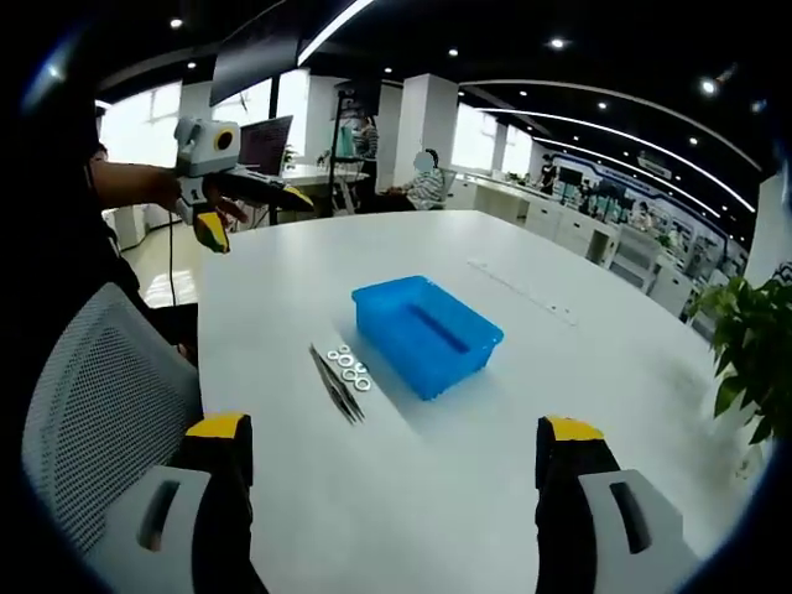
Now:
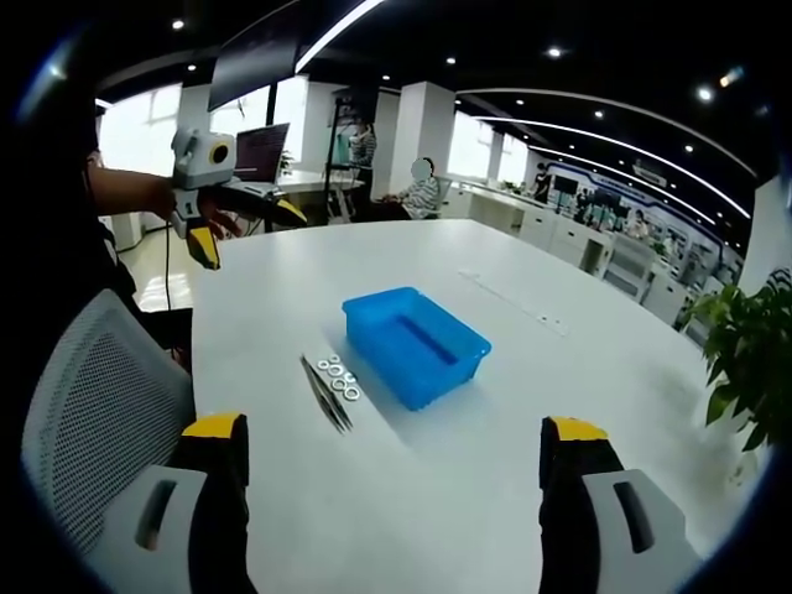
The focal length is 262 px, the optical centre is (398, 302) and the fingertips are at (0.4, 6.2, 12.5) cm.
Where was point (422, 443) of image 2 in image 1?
[433, 433]
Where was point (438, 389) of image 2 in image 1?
[450, 378]
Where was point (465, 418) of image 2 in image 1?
[478, 407]
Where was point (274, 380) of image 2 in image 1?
[282, 372]
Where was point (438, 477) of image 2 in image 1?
[451, 467]
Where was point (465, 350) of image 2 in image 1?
[477, 339]
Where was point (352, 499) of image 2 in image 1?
[363, 491]
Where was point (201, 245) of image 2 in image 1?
[209, 229]
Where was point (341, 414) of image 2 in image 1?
[353, 405]
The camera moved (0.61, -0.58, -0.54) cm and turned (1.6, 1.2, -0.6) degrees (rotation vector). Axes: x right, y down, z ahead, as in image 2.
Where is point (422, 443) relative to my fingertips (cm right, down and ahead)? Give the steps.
In image 1: (433, 433)
Lens distortion: too large to triangulate
Estimated depth ≈ 23.5 cm
Right of the camera ≈ 2.4 cm
Down from the camera ≈ 14.2 cm
From the fingertips = (right, down, depth) − fingertips = (2.4, 14.2, 23.5) − (0.4, 6.2, 12.5) = (2.0, 8.0, 11.0) cm
Between the fingers? no
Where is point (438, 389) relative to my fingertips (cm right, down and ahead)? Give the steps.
In image 1: (450, 378)
Lens distortion: small
Without the rotation = (450, 378) rotated by (-1.6, -1.2, 0.6) degrees = (444, 386)
Parallax in x = 444 − 438 = 6 px, too small to triangulate
Estimated depth ≈ 26.4 cm
Right of the camera ≈ 4.3 cm
Down from the camera ≈ 9.2 cm
From the fingertips = (right, down, depth) − fingertips = (4.3, 9.2, 26.4) − (0.4, 6.2, 12.5) = (3.9, 3.0, 13.9) cm
Between the fingers? no
